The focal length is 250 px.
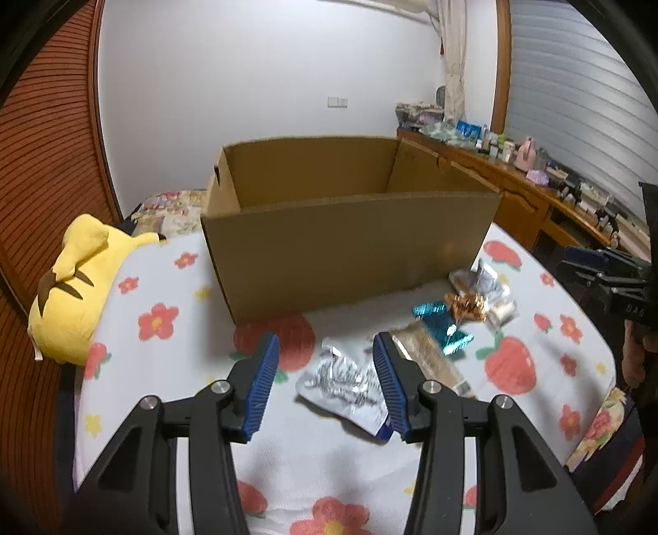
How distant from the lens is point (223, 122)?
5.050 ft

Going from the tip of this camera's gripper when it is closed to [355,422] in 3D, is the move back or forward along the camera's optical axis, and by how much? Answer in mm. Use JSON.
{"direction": "forward", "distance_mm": 29}

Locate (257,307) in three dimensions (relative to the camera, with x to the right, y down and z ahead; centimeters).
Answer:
(-6.3, 3.1, 22.3)

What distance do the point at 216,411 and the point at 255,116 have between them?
6.655 feet

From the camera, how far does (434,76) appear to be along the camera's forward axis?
5.459 feet

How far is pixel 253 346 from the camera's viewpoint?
0.218 metres

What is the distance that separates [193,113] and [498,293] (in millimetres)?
2053

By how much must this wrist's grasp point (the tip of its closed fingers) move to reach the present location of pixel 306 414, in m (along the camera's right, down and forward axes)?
(-0.016, 0.074, 0.042)

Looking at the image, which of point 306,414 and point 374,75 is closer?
point 306,414

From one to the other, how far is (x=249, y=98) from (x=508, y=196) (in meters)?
1.852

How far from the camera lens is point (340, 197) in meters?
0.426

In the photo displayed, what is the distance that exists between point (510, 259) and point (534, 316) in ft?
0.409

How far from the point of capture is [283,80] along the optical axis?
4.814 ft

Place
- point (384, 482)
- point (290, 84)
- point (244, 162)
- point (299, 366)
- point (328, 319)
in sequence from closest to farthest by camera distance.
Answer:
point (384, 482) < point (299, 366) < point (328, 319) < point (244, 162) < point (290, 84)

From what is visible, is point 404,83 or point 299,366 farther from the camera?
point 404,83

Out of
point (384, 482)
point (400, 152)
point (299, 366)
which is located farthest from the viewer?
point (400, 152)

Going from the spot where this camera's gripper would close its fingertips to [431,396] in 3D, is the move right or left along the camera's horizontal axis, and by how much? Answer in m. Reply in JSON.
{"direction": "right", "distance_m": 0.034}

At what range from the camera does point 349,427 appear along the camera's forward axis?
0.165m

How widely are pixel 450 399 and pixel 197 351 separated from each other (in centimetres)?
21.6

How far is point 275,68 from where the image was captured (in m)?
1.387

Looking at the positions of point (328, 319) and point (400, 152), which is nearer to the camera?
point (328, 319)

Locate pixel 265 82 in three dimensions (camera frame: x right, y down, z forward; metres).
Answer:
(-0.456, -1.412, 1.438)

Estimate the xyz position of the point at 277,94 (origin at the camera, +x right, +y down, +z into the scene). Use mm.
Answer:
(-374, -1346, 1530)

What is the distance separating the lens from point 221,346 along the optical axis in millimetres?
214

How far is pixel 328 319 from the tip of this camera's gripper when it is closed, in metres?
0.116

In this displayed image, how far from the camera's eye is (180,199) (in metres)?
1.061

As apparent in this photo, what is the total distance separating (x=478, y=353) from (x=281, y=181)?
357mm
